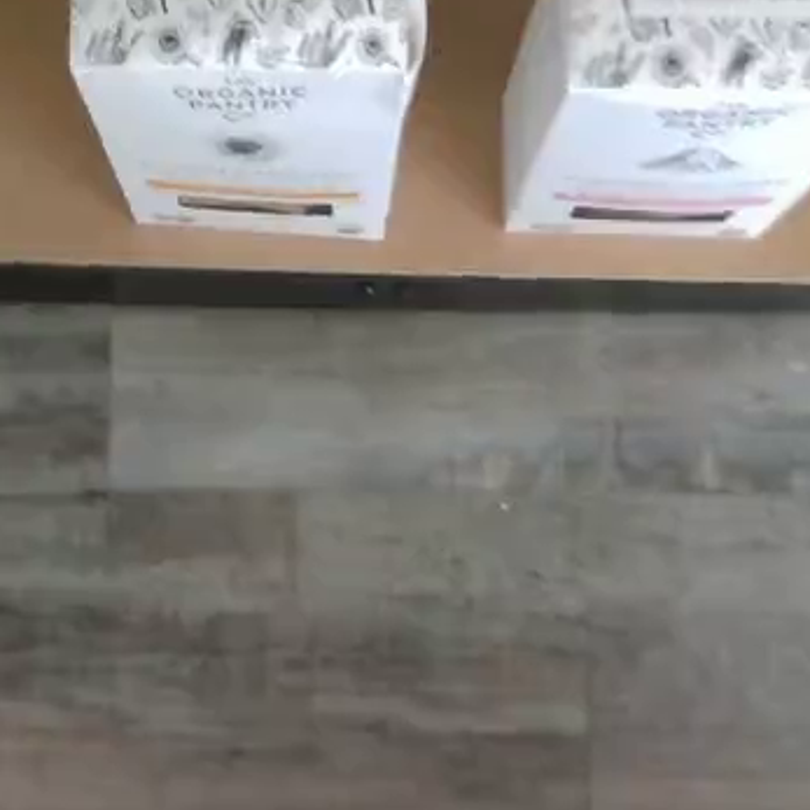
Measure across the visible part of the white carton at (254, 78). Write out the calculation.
Physical span ~ 12.1 cm
Edges: (75, 78), (416, 78)
Span in the image = 416 - 75 = 341 px
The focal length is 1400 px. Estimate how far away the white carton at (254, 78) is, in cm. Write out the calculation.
Depth = focal length * physical span / span in the image = 1400 * 12.1 / 341 = 49.7 cm
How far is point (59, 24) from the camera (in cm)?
68.8
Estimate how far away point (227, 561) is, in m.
0.728
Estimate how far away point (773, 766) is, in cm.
70.9
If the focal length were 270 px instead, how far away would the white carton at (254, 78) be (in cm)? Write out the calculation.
Depth = focal length * physical span / span in the image = 270 * 12.1 / 341 = 9.6 cm
